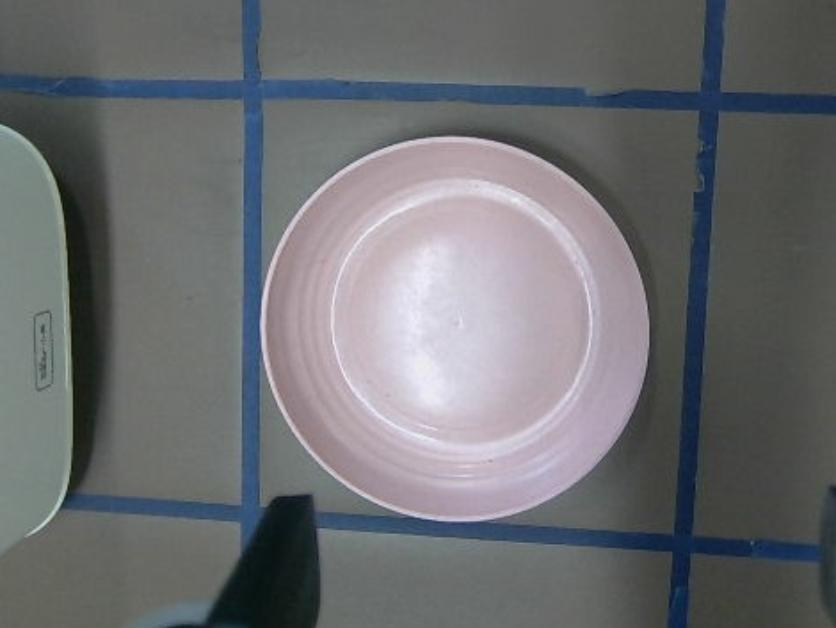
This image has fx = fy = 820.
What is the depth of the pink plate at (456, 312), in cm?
44.0
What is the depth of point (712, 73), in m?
0.429
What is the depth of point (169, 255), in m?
0.462
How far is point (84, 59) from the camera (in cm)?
45.3
